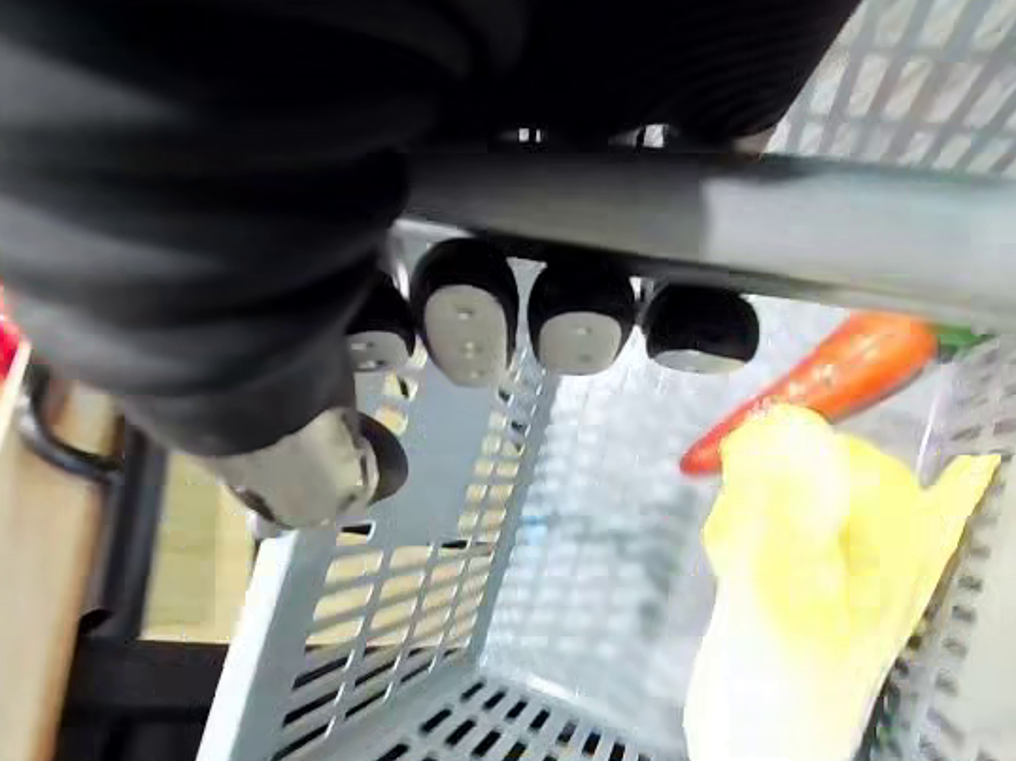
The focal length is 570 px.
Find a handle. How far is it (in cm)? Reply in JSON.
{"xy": [829, 236], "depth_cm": 6.9}
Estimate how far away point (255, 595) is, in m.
0.183
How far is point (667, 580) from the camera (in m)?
0.309
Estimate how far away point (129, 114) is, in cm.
4.1
